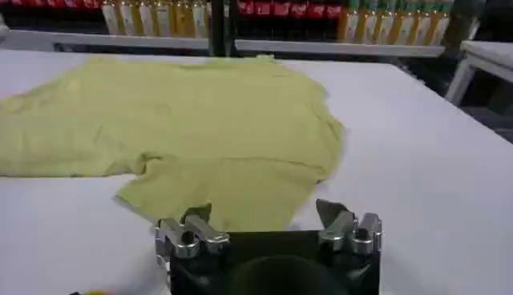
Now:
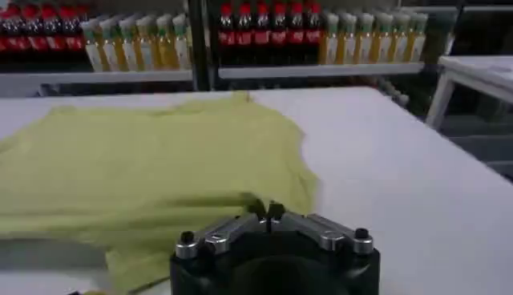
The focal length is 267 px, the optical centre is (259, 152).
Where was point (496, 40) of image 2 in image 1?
out of view
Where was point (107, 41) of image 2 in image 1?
[123, 2]
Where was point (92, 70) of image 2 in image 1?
[107, 31]
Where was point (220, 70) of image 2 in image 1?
[237, 40]
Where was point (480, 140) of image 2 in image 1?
hidden
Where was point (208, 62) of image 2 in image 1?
[226, 32]
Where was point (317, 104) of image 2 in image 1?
[338, 76]
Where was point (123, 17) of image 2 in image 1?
out of view
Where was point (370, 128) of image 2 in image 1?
[392, 101]
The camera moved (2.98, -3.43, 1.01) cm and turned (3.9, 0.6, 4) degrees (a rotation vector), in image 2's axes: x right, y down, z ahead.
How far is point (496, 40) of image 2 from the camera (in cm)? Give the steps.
In image 1: out of view, so can't triangulate
Depth by eye: about 181.1 cm
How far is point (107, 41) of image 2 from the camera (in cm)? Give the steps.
In image 1: (123, 2)
Lens distortion: small
Without the rotation = (123, 2) rotated by (-3.9, -0.6, -4) degrees = (115, 34)
Parallax in x = 115 - 107 = 8 px, too small to triangulate
Depth by eye: about 105.7 cm
